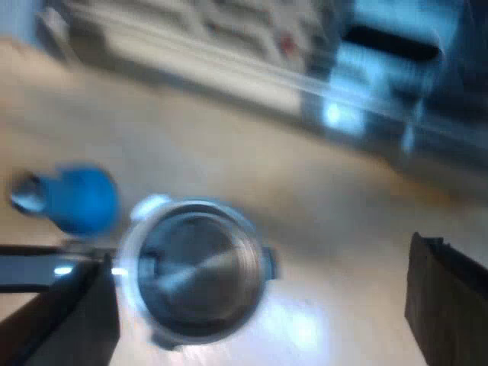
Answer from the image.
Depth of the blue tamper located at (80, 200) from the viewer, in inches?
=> 12.0 in
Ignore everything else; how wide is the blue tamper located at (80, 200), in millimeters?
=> 46 mm
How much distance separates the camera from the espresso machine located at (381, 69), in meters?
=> 0.260 m
